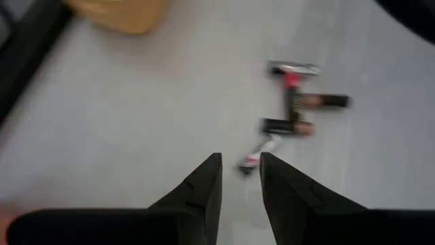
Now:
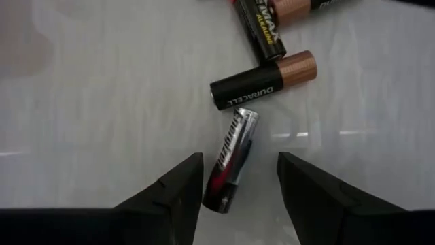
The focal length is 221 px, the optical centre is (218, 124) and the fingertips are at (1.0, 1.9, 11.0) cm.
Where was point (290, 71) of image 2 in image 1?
[299, 127]
